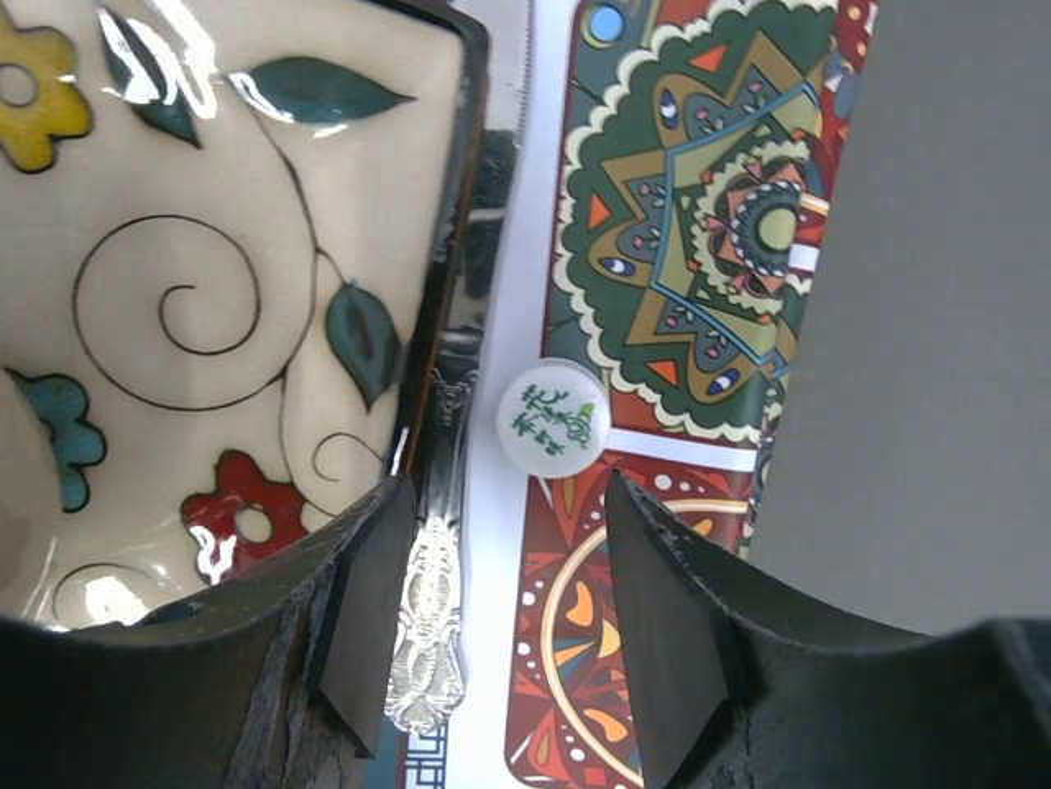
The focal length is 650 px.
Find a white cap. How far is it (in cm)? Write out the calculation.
Pixel: (552, 415)
Opposite edges: (514, 462), (596, 379)
Size in pixels = √((596 - 514)² + (462 - 379)²) = 117 px
True size ≈ 3.0 cm
Depth = focal length × true size / size in pixels = 650 × 3.0 / 117 = 16.7 cm
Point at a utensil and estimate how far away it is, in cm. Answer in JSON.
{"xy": [424, 691], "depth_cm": 18.7}
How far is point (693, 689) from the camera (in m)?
0.08
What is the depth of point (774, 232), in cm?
15.3
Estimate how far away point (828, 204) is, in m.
0.16
